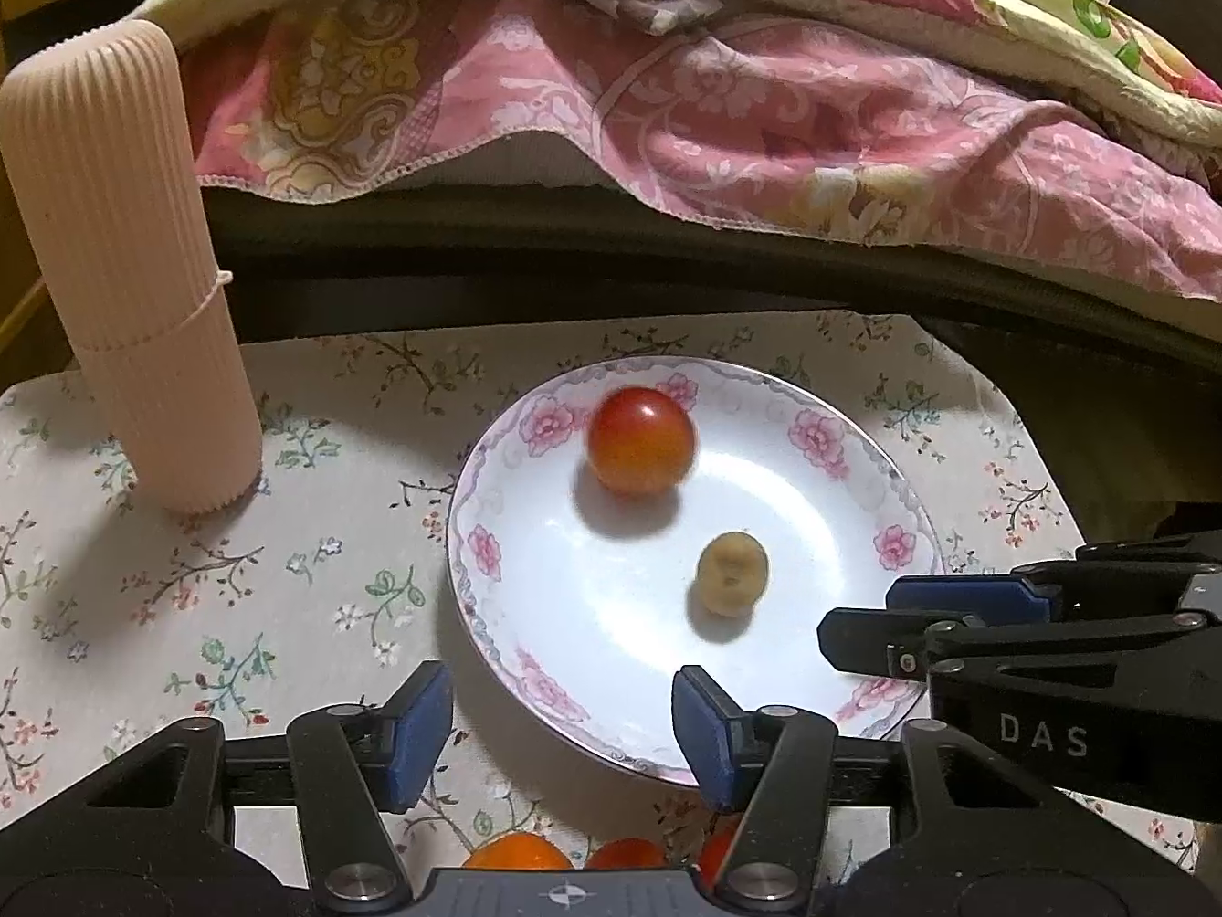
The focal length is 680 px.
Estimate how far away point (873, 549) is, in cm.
25.4
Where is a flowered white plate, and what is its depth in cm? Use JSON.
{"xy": [570, 579], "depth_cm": 24.7}
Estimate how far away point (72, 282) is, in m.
0.15
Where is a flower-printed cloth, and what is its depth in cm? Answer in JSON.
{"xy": [63, 620], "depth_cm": 21.5}
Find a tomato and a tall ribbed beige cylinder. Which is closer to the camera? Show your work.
Tomato: at (641, 435), depth ~ 24.6 cm
Tall ribbed beige cylinder: at (89, 117), depth ~ 12.1 cm
Comparison: 12.1 < 24.6
Closer to the camera: tall ribbed beige cylinder
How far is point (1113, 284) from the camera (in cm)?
30.4
